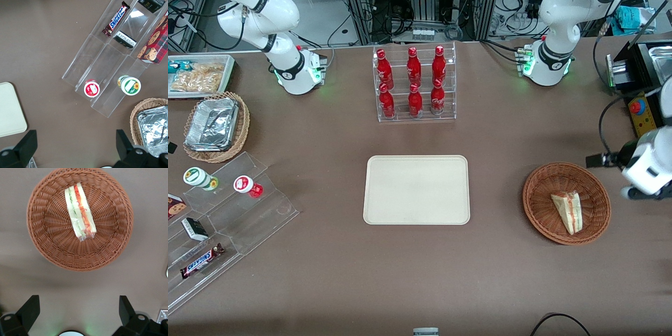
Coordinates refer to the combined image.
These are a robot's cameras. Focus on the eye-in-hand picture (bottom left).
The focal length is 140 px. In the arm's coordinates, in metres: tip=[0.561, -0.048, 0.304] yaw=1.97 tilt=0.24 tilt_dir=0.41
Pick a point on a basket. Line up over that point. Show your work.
Basket: pixel (47, 242)
Where the gripper would land: (85, 232)
Error right in the image ≈ -0.120 m
Error up in the image ≈ -0.024 m
Image right, in the arm's axes = (cos(yaw), sin(yaw)) = (cos(1.97), sin(1.97)) = (-0.389, 0.921)
Image up, in the arm's axes = (-sin(yaw), cos(yaw)) = (-0.921, -0.389)
Move = error right × image right + error up × image up = -0.120 × (-0.389, 0.921) + (-0.024) × (-0.921, -0.389) = (0.069, -0.101) m
Target = tip + move = (0.561, -0.048) + (0.069, -0.101) = (0.630, -0.149) m
Distance to move = √(0.069² + (-0.101)²) = 0.122 m
Lined up to begin with (within 0.02 m)? 0.122 ≥ 0.02, so no
